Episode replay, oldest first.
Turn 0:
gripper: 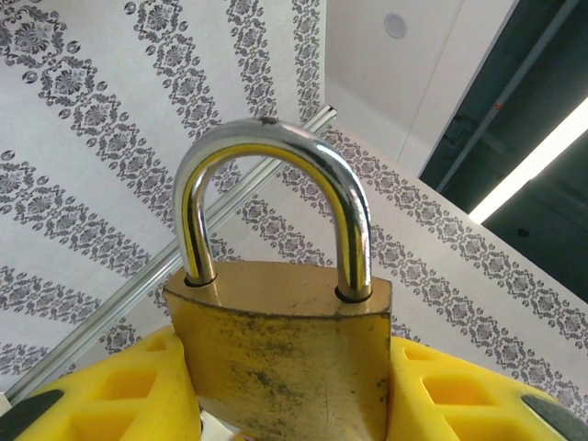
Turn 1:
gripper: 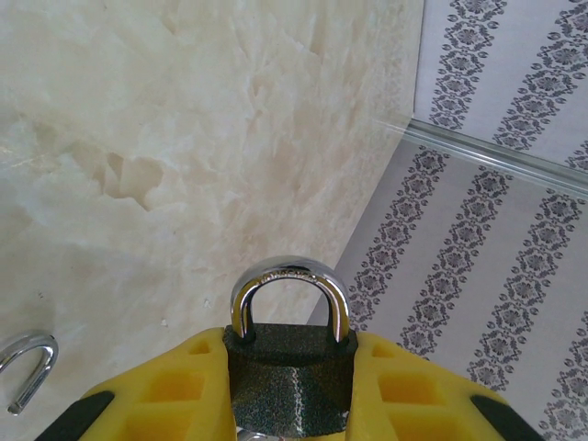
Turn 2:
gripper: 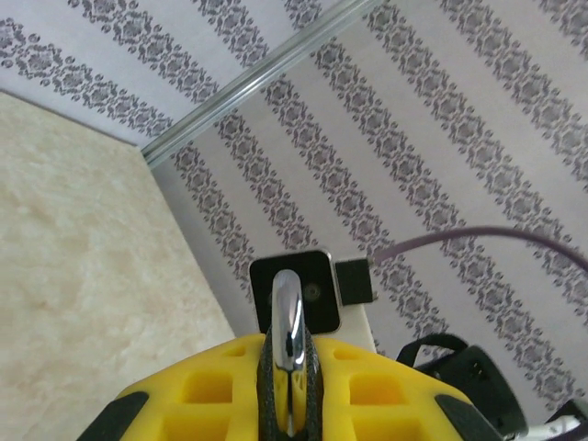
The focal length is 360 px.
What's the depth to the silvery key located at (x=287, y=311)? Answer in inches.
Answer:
2.7
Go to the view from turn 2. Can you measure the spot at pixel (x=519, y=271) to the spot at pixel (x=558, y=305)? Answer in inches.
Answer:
3.4
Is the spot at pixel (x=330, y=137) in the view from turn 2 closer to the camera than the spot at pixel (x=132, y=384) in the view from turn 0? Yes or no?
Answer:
no
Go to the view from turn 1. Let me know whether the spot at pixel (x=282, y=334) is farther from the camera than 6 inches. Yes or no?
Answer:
no
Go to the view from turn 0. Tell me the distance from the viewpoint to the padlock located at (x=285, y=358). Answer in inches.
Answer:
2.7
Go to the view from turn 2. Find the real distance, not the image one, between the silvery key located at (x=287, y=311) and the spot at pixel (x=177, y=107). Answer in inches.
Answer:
31.9
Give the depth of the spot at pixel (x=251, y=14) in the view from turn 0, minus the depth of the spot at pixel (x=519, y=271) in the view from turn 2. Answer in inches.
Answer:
-4.8
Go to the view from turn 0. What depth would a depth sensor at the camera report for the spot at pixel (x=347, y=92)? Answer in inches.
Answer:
101.0
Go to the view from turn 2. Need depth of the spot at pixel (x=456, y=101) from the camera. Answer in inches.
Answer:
28.2
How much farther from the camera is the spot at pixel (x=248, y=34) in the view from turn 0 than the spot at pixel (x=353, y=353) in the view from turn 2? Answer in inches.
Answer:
19.5
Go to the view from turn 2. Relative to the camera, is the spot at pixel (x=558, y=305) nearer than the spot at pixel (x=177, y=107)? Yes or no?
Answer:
yes
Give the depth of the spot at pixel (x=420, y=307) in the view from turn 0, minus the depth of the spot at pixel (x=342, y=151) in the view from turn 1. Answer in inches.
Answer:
11.3
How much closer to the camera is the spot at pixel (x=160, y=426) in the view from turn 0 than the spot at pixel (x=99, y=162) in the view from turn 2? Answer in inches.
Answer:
23.5
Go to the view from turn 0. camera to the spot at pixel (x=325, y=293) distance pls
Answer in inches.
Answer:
2.8
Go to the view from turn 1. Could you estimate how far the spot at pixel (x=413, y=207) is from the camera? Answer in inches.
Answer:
31.2
